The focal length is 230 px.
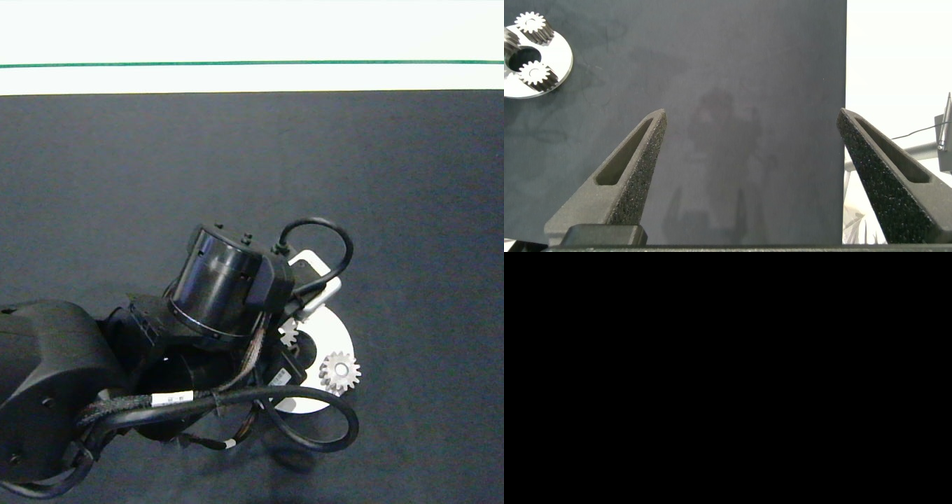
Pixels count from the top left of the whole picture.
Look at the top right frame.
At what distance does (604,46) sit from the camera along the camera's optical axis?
419 mm

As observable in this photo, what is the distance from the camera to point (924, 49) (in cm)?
67.4

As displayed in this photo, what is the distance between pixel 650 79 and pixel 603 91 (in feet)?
0.272

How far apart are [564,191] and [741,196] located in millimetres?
275

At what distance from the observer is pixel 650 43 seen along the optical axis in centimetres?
43.8

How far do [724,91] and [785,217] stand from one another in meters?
0.255

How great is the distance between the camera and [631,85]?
1.333 feet

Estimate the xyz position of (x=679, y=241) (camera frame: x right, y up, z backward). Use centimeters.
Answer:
(-8.0, -17.8, -35.0)

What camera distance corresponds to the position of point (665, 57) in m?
0.436

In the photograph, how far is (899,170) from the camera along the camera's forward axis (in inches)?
3.45

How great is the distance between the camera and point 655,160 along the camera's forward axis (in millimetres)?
110

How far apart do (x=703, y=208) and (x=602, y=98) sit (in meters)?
0.256

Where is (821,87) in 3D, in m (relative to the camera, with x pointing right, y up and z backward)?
(0.194, 0.083, -0.487)

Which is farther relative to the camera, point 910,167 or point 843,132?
point 843,132

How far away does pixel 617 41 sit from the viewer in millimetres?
426

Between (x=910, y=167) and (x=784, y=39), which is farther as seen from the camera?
(x=784, y=39)

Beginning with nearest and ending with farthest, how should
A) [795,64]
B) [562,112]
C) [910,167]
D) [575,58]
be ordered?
1. [910,167]
2. [562,112]
3. [575,58]
4. [795,64]

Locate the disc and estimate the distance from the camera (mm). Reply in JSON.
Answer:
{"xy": [556, 70], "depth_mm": 373}
